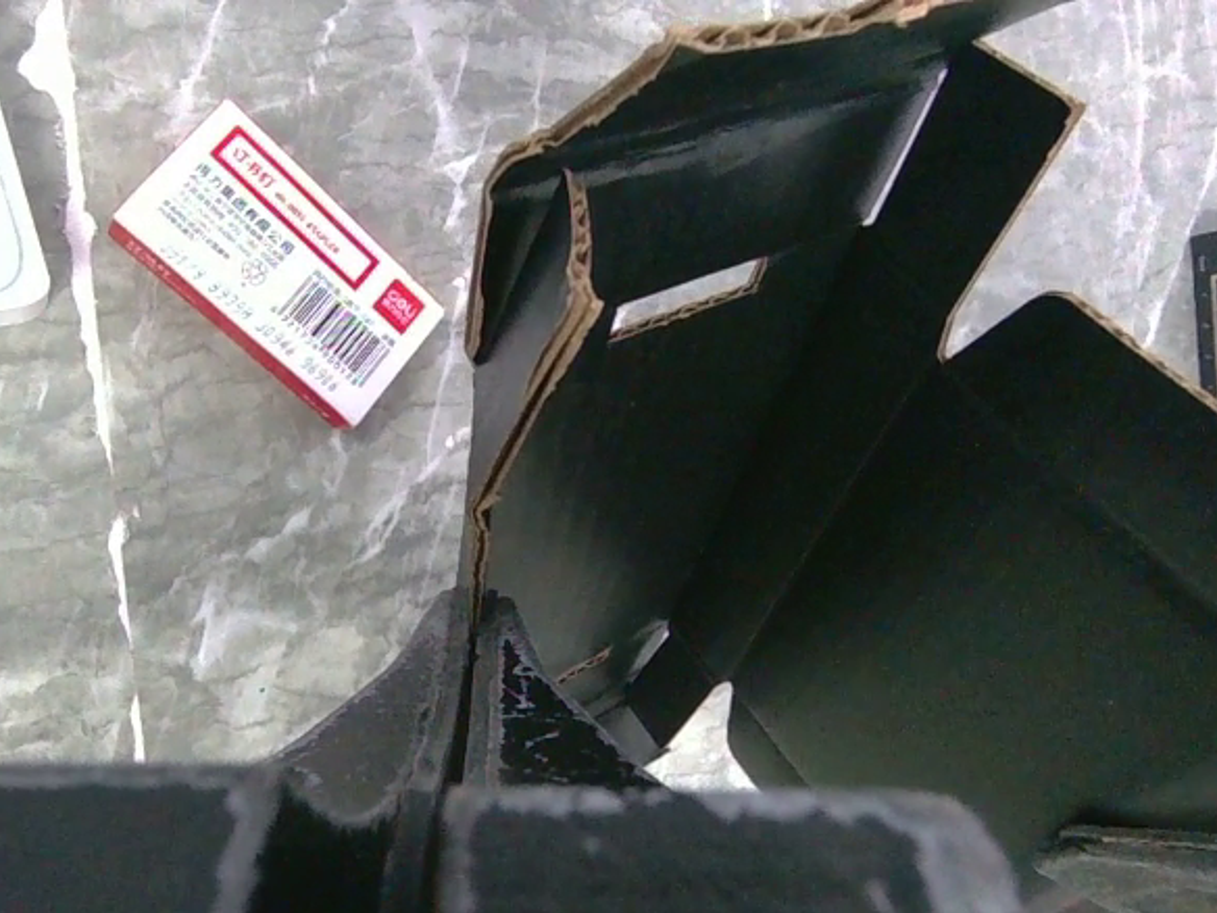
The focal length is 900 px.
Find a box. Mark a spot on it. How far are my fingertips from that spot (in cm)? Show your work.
Where the fingertips would meet: at (483, 611), depth: about 14.9 cm
Box: at (232, 224), depth: about 19.8 cm
Forward = object depth - fingertip depth = 19.8 - 14.9 = 4.9 cm
Right of the fingertips: about -5.8 cm
Down from the fingertips: about -8.0 cm
Straight-line distance = sqrt(forward^2 + right^2 + down^2) = sqrt(4.9^2 + (-5.8)^2 + (-8.0)^2) = 11.0 cm
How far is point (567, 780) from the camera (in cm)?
7.7
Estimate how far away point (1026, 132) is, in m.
0.123
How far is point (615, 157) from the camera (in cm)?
10.2
